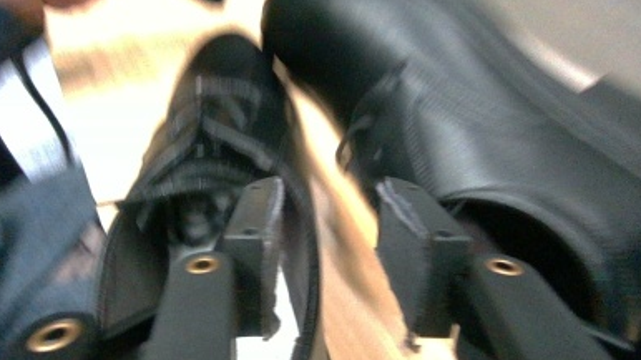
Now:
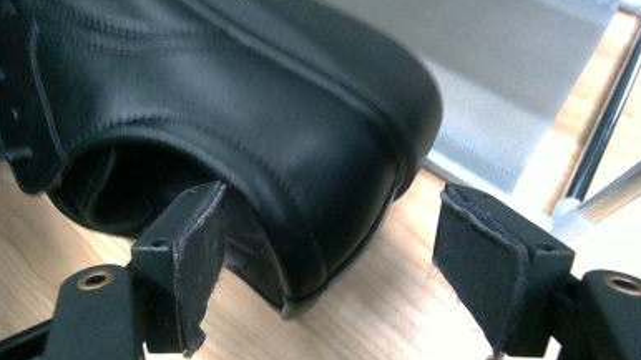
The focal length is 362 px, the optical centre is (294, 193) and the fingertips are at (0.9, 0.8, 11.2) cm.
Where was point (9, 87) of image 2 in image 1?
[376, 135]
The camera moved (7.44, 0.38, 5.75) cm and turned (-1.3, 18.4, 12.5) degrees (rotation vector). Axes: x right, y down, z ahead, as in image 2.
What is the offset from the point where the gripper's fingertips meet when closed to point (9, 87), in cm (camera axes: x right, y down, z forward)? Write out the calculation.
In image 1: (376, 135)
Lens distortion: small
Corrected for the turn = (376, 135) rotated by (1.3, -18.4, -12.5) degrees = (244, 124)
Parallax in x = 244 − 9 = 235 px
Pixels from centre = 244 − 294 = -50 px
Depth = (focal length × move right − pixels from centre × move ahead) / parallax = (362 × 7.44 − (-50) × 5.75) / 235 = (2693.28 − (-287.5)) / 235 = 2980.78 / 235 = 12.7 cm
Right of the camera = (x − centre x) × depth / focal length = (9 − 294) × 12.7 / 362 = -10.0 cm
Down from the camera = (y − centre y) × depth / focal length = (87 − 193) × 12.7 / 362 = -3.7 cm
Offset = (right, down, depth) − fingertips = (-10.0, -3.7, 12.7) − (0.9, 0.8, 11.2) = (-10.9, -4.5, 1.5) cm
If I closed now, would that point be between the fingertips? no
